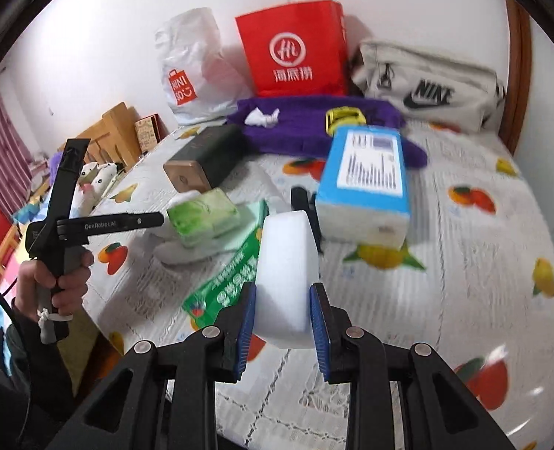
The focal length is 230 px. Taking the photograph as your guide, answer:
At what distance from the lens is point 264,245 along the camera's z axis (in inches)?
5.59

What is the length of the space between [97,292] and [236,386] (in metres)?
0.256

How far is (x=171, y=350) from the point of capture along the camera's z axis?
0.069 meters

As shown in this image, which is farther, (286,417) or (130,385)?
(286,417)

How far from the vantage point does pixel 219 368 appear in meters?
0.063

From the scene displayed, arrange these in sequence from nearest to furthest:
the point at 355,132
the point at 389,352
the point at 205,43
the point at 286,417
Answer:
the point at 389,352, the point at 286,417, the point at 355,132, the point at 205,43

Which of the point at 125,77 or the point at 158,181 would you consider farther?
the point at 125,77

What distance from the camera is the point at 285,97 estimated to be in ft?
1.584

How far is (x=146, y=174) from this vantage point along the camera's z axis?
1.474 feet

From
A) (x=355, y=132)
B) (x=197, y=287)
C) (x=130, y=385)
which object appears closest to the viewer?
(x=130, y=385)

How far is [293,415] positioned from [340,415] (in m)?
0.037

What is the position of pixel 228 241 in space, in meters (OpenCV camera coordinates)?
(-0.056, 0.019, 0.261)

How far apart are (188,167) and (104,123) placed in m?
0.977

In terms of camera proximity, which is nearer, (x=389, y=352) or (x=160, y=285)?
(x=389, y=352)

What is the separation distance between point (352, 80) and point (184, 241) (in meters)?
0.489

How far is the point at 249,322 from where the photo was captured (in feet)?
0.304

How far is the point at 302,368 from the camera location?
156 mm

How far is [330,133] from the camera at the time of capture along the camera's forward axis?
355 mm

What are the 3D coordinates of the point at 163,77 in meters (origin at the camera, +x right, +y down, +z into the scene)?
(-0.321, -0.414, 0.484)

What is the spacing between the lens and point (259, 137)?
1.179 feet

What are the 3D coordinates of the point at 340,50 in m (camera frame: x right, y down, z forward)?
(0.137, -0.386, 0.381)

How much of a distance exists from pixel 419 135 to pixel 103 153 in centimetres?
152.9

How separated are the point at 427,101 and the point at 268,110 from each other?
0.367m
